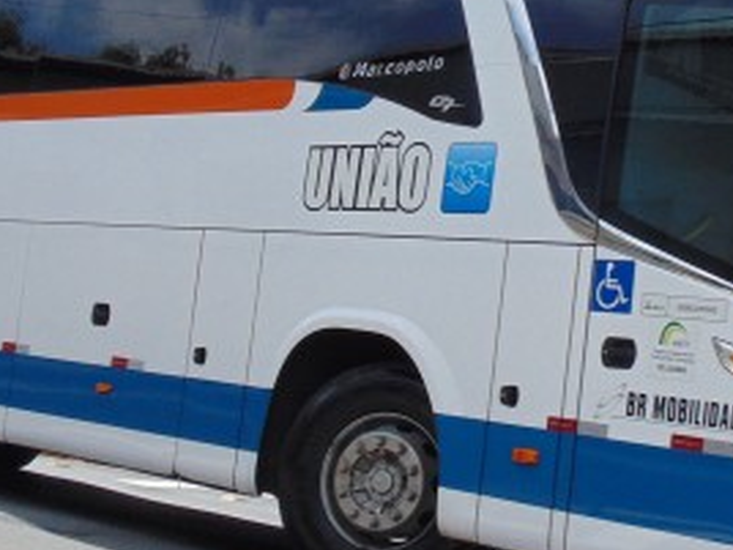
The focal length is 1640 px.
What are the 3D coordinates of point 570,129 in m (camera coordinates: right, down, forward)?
(0.88, -0.62, 7.02)

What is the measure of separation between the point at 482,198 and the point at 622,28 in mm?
994

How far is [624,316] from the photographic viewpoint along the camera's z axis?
6.73 metres

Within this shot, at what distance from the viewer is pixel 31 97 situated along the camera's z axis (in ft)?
33.5

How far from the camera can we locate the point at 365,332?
786cm

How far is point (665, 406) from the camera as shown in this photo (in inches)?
257

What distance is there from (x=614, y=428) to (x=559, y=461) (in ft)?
0.99

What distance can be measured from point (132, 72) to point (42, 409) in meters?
2.03

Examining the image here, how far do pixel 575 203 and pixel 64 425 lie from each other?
383 cm

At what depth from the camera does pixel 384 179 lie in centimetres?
781

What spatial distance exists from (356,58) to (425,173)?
31.9 inches

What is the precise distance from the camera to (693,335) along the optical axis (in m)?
6.48

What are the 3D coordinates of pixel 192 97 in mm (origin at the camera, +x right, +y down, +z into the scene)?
(-951, -976, 8999)

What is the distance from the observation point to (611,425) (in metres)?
6.71

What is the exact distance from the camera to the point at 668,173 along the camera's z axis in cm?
670

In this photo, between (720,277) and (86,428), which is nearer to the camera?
(720,277)

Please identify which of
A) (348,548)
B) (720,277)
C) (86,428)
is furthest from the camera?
(86,428)

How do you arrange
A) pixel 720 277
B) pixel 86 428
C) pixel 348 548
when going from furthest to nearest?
pixel 86 428 → pixel 348 548 → pixel 720 277

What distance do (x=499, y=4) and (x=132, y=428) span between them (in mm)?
3213

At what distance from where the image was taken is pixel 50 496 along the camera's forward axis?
12021 mm

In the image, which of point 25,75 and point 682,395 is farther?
point 25,75

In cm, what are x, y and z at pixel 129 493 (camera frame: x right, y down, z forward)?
(-196, 181, 1382)
